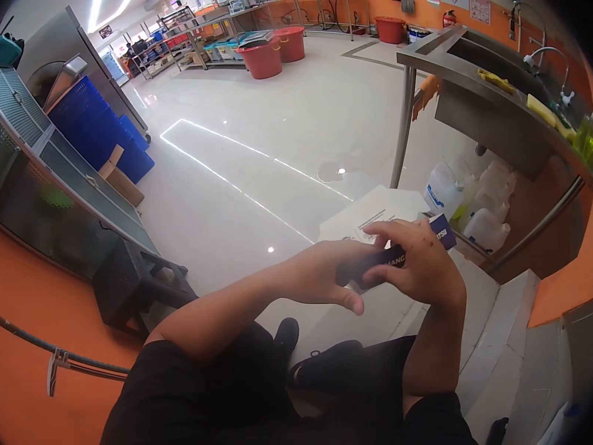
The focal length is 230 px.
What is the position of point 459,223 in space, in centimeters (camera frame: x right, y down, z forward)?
(85.0, -0.4, 97.1)

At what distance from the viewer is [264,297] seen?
296 mm

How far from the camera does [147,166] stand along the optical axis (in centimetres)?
171.2

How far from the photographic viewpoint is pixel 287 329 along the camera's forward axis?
30.24 inches

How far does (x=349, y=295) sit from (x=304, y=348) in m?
0.553

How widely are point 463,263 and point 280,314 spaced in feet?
2.231

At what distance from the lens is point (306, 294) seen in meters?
0.284

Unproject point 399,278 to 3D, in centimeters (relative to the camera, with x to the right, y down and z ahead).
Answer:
(13.0, 6.8, 25.9)

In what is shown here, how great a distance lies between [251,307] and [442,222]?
32.8 centimetres

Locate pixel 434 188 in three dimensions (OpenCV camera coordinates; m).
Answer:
(0.648, -0.164, 0.927)

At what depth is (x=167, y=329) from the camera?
0.885 feet

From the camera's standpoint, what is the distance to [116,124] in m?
1.277

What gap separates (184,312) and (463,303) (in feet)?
1.272

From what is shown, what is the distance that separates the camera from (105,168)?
1317mm

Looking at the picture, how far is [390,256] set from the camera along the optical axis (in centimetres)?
29.9

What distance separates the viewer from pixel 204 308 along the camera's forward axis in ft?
0.918
